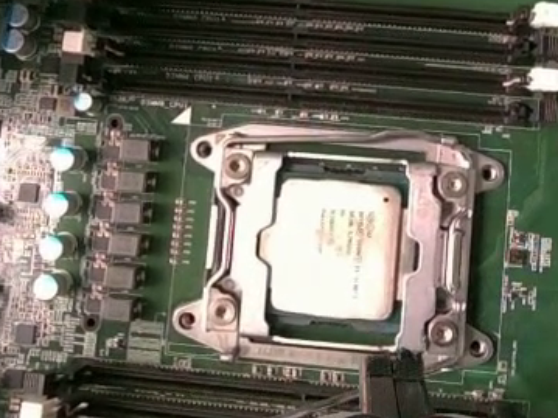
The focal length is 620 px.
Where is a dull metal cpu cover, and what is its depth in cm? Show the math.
Location: (439, 227)
Opposite edges: (209, 239), (470, 257)
Span in pixels = sqrt((470 - 209)**2 + (257 - 239)**2) = 262 px
Actual span ~ 8.3 cm
Depth = focal length * actual span / span in pixels = 620 * 8.3 / 262 = 19.6 cm
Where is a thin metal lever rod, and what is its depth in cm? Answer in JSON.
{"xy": [296, 415], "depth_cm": 18.3}
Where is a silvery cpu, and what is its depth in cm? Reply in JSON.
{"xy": [328, 241], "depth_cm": 19.3}
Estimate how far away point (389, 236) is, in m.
0.192
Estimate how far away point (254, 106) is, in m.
0.206
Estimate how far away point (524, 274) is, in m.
0.198
